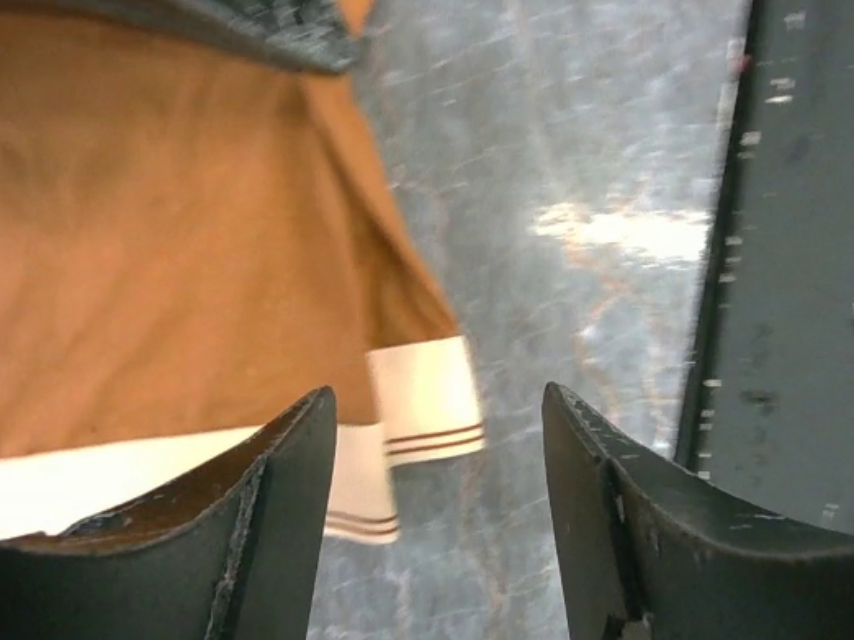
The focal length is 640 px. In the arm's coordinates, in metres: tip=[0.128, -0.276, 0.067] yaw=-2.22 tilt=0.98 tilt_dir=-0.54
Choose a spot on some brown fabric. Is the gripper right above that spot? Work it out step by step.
Brown fabric: pixel (180, 247)
Spot straight below the gripper: (463, 399)
Offset right in the picture: about -0.092 m
Offset up in the picture: about 0.049 m
Picture right, in the arm's axes = (cos(yaw), sin(yaw)) = (cos(-2.22), sin(-2.22)) = (-0.605, -0.797)
Picture up, in the arm's axes = (-sin(yaw), cos(yaw)) = (0.797, -0.605)
Move = offset right * picture right + offset up * picture up = -0.092 * (-0.605, -0.797) + 0.049 * (0.797, -0.605) = (0.095, 0.044) m
New position = tip + move = (0.128, -0.276) + (0.095, 0.044) = (0.223, -0.232) m
Distance to move = sqrt(0.095^2 + 0.044^2) = 0.105 m
Lined up (within 0.02 m)? 0.105 >= 0.02, so no
